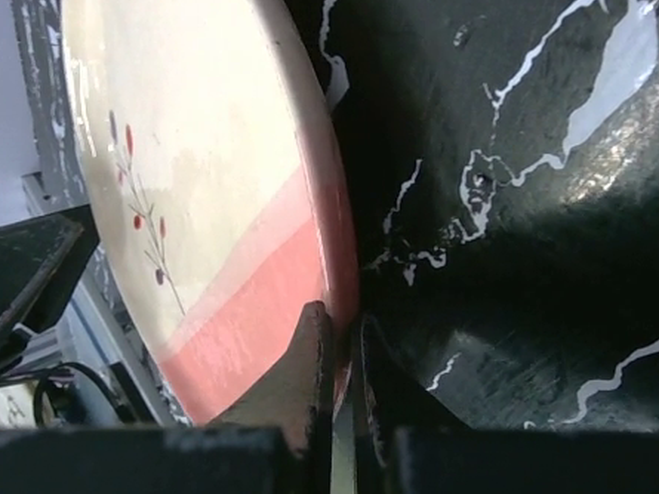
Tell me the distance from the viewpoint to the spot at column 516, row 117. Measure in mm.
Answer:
106 millimeters
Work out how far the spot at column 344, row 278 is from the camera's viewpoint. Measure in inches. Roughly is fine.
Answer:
5 inches
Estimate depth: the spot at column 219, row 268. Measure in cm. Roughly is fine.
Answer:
21 centimeters
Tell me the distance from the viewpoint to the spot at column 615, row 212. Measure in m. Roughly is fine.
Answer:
0.10 meters
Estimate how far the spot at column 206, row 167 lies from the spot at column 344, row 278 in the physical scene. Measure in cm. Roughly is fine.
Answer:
9 centimeters
